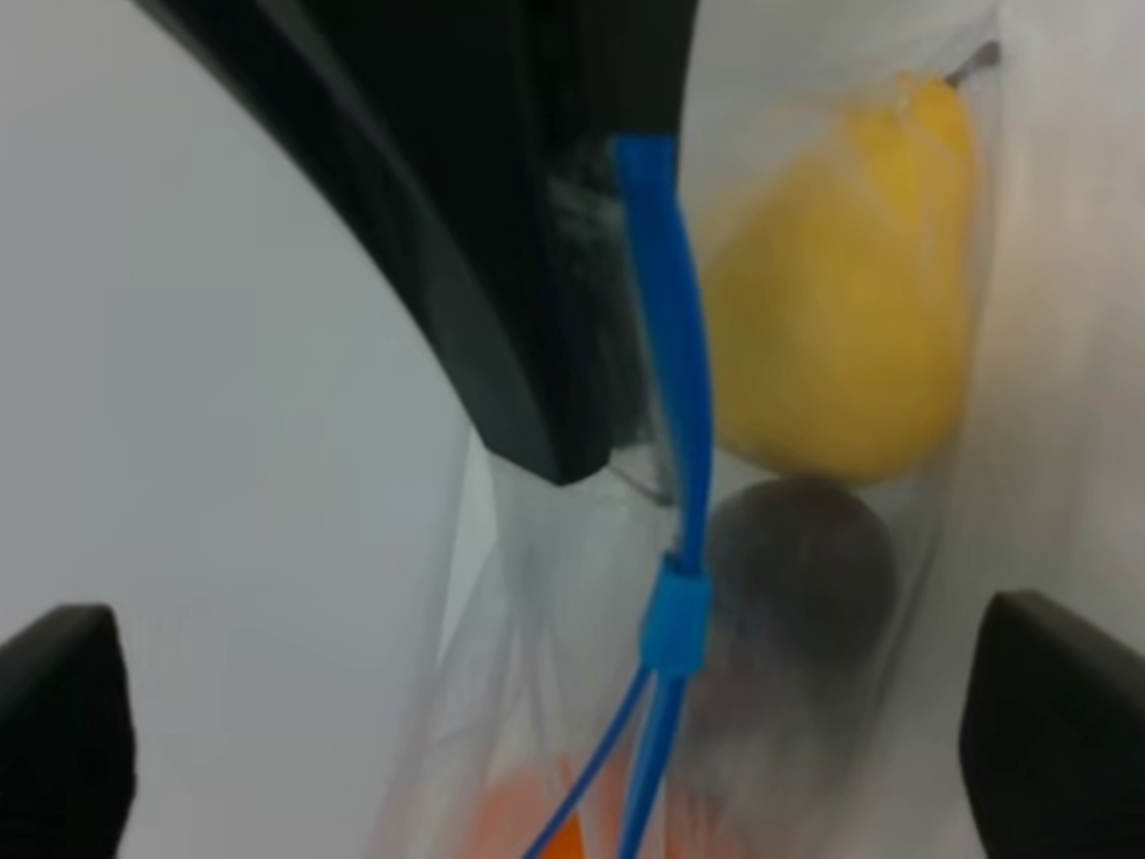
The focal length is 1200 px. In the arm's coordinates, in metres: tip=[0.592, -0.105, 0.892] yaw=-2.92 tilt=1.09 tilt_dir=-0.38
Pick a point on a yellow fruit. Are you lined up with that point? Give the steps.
Yellow fruit: pixel (858, 306)
Going straight down, the gripper lands: right of the picture
Error right in the picture ~ -0.040 m
Error up in the picture ~ 0.055 m
Picture right, in the arm's axes = (cos(yaw), sin(yaw)) = (cos(-2.92), sin(-2.92)) = (-0.976, -0.220)
Picture up, in the arm's axes = (-sin(yaw), cos(yaw)) = (0.220, -0.976)
Move = error right * picture right + error up * picture up = -0.040 * (-0.976, -0.220) + 0.055 * (0.220, -0.976) = (0.051, -0.045) m
Target = tip + move = (0.592, -0.105) + (0.051, -0.045) = (0.643, -0.150) m
Distance to move = sqrt(0.051**2 + (-0.045)**2) = 0.068 m
Lined up (within 0.02 m)? 0.068 >= 0.02, so no
